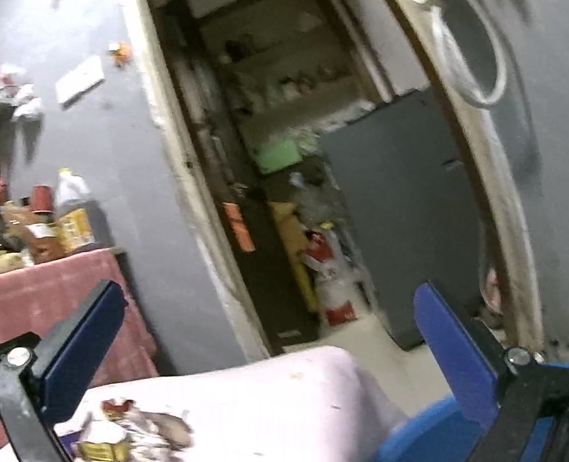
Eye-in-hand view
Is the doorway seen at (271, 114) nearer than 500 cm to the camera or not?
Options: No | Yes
Yes

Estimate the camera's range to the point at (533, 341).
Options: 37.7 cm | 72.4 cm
72.4 cm

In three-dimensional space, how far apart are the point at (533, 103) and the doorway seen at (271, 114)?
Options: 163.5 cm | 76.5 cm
163.5 cm

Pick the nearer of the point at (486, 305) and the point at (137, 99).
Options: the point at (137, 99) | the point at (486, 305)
the point at (137, 99)

